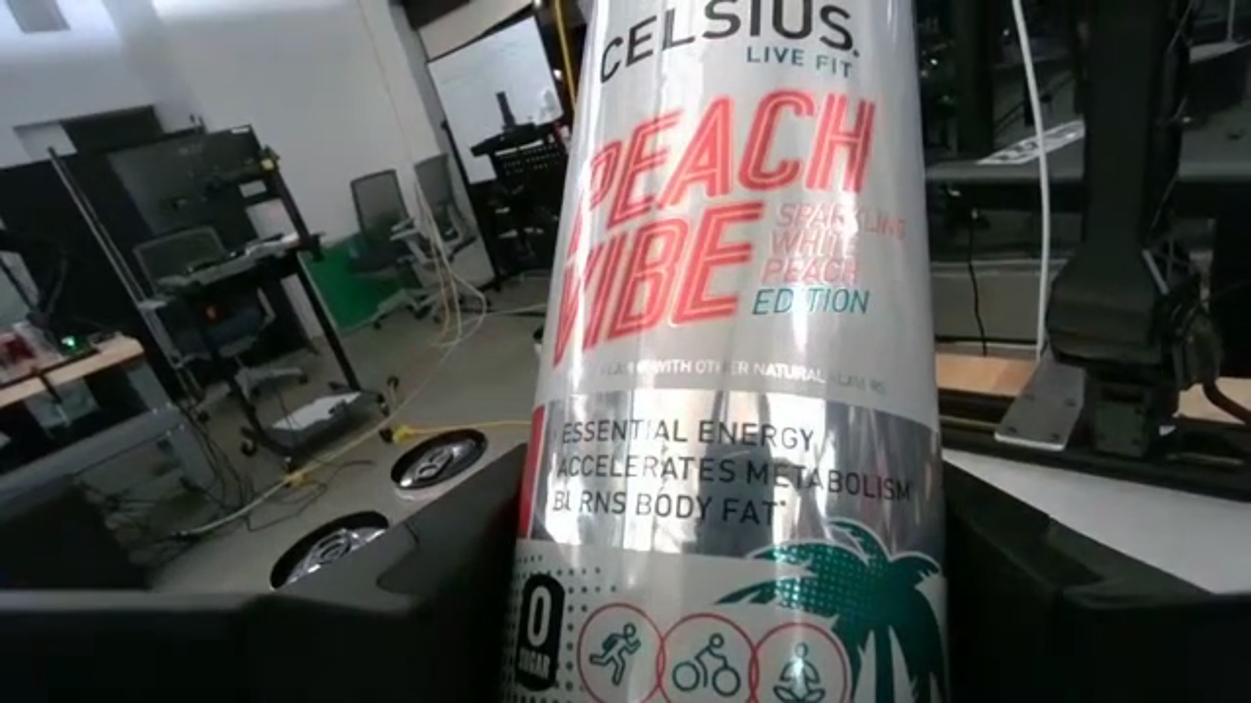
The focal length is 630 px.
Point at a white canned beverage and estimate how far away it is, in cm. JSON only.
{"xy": [728, 582], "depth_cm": 6.2}
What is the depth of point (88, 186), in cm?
346.7
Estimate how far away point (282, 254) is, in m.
2.881
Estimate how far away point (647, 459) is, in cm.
6.7
